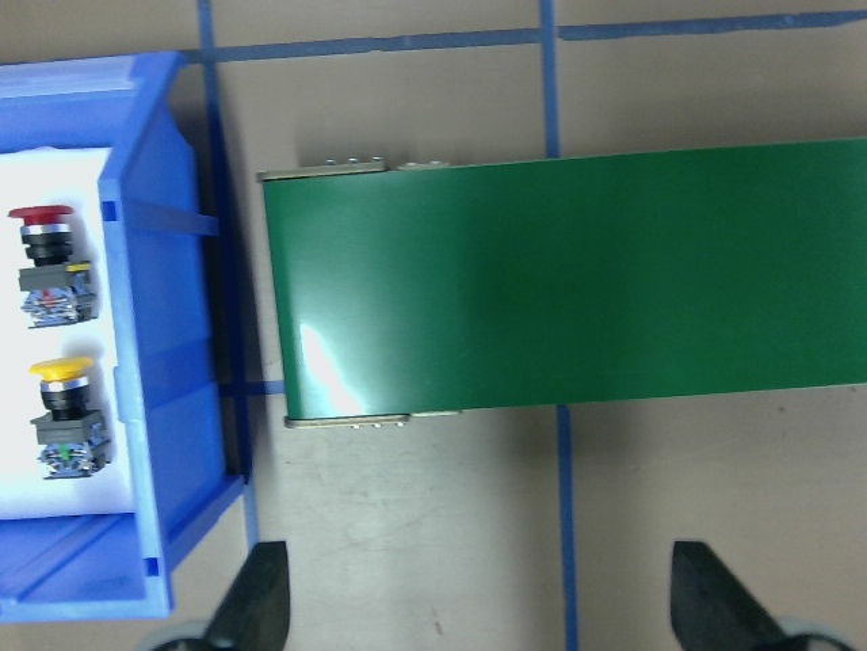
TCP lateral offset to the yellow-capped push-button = left 26 cm
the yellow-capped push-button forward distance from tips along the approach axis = 25 cm
